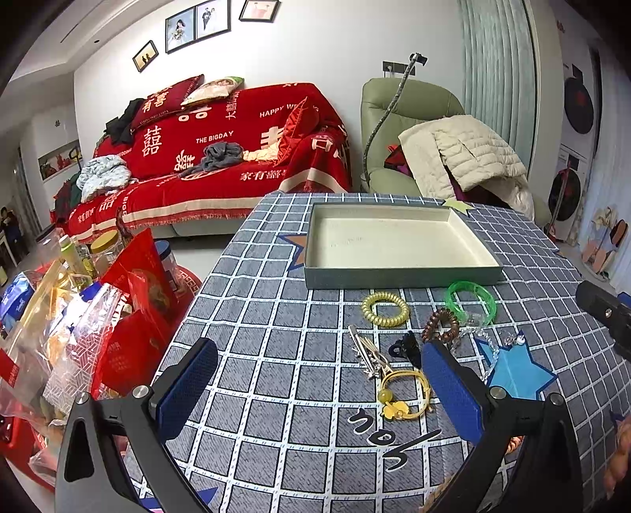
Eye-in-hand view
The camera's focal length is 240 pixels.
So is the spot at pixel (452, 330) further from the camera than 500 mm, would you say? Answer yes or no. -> no
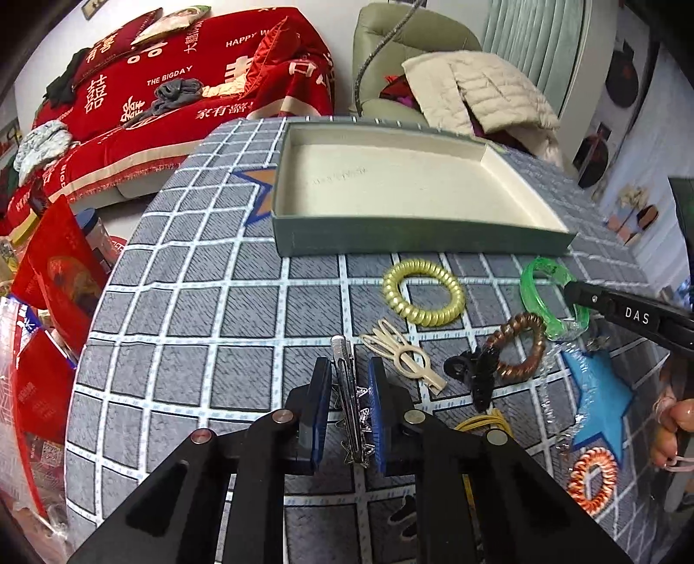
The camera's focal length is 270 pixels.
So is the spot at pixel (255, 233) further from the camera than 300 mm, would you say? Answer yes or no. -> no
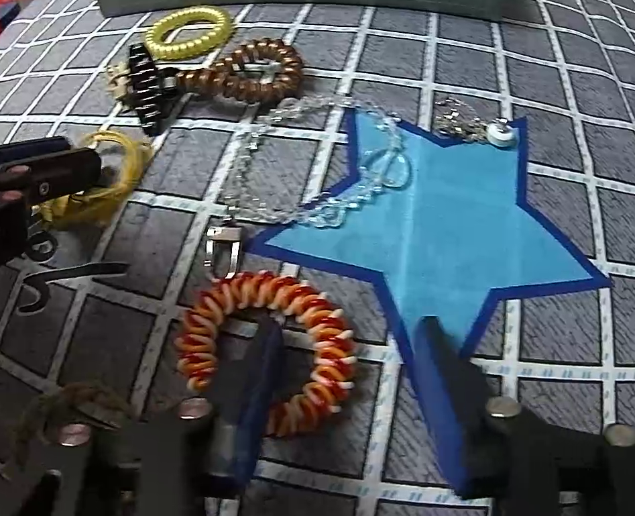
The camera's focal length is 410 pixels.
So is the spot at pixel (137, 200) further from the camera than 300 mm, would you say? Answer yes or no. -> no
